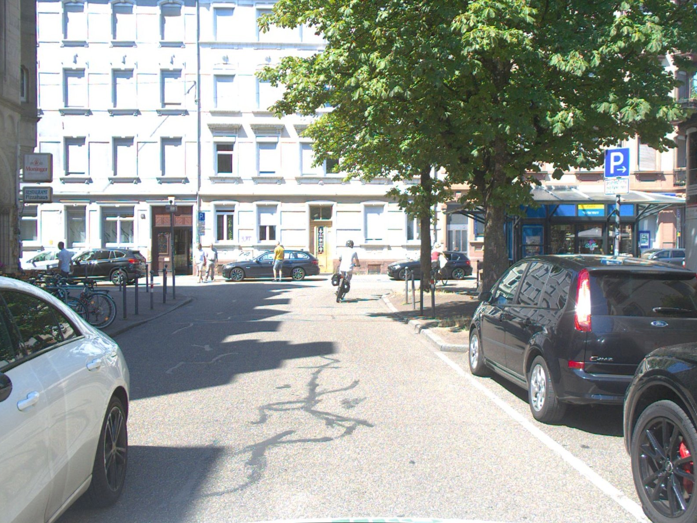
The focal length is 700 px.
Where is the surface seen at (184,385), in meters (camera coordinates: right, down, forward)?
(-1.95, 1.41, 8.39)

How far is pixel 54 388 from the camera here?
336cm

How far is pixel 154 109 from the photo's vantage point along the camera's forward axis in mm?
38948

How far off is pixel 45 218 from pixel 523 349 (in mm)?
36405

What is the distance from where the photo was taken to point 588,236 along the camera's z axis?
21035 millimetres

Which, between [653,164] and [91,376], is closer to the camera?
[91,376]

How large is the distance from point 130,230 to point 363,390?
33946 mm

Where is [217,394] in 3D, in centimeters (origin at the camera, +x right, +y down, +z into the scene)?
(-146, 142, 788)

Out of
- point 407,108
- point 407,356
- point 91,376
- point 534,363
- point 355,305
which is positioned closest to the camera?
point 91,376

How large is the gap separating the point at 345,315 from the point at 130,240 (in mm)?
25607

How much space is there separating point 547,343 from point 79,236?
37.2 metres

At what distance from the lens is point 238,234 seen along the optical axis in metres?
39.3

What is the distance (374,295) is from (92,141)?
2218 centimetres

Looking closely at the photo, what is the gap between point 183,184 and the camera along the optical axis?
39.1m

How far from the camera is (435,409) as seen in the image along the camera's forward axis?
23.3 feet

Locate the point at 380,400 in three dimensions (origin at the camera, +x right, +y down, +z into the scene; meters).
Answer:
(0.35, 1.43, 7.61)

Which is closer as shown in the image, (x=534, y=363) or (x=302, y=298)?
(x=534, y=363)

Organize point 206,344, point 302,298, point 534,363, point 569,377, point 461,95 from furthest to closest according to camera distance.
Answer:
point 302,298 → point 461,95 → point 206,344 → point 534,363 → point 569,377

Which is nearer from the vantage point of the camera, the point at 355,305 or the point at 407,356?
the point at 407,356

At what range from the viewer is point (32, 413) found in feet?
10.2

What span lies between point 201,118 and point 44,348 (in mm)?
37041

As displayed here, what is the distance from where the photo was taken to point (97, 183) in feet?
128

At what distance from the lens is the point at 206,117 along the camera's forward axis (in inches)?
1540
